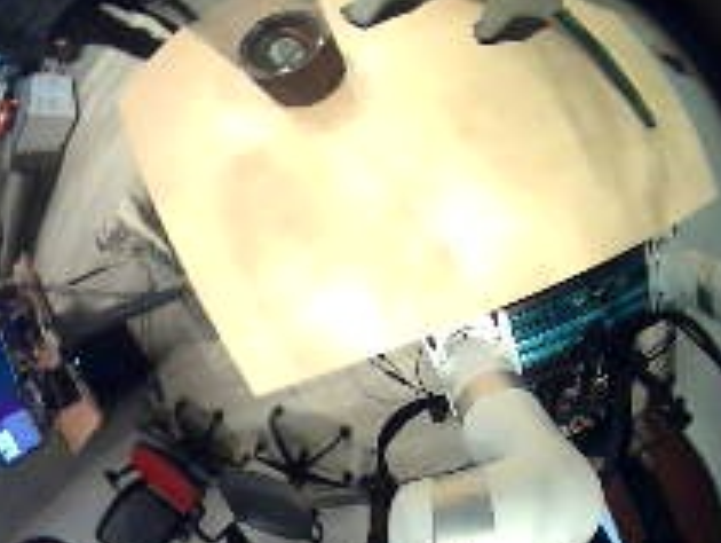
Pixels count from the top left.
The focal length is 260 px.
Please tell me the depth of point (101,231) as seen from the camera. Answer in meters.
0.986 meters from the camera.
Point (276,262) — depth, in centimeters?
Estimated at 37.4 centimeters.
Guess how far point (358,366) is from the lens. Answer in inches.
Somewhere near 46.3 inches.
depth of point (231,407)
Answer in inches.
It's 51.3 inches away.
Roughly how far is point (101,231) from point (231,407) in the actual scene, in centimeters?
Around 131.0 centimeters.
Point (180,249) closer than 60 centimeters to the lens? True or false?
true
